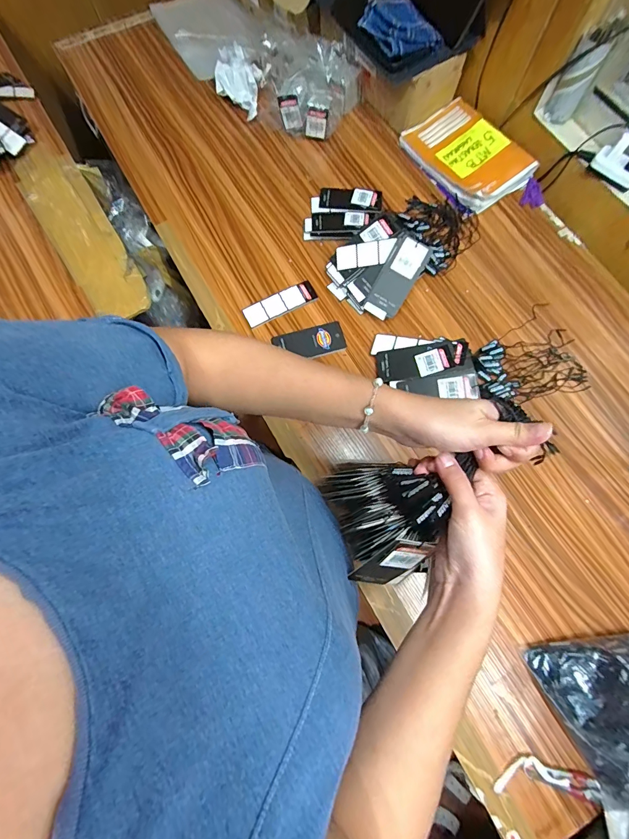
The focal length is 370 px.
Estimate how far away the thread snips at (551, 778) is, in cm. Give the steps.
Opposite edges: (494, 782), (602, 796)
Physical size ≈ 12.6 cm
Size in the image = √((602 - 494)² + (796 - 782)²) = 109 px
Depth = focal length × physical size / size in the image = 370 × 12.6 / 109 = 42.8 cm
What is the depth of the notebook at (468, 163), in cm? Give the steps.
Opposite edges: (424, 121), (512, 192)
Physical size ≈ 20.2 cm
Size in the image = √((512 - 424)² + (192 - 121)²) = 113 px
Depth = focal length × physical size / size in the image = 370 × 20.2 / 113 = 66.1 cm
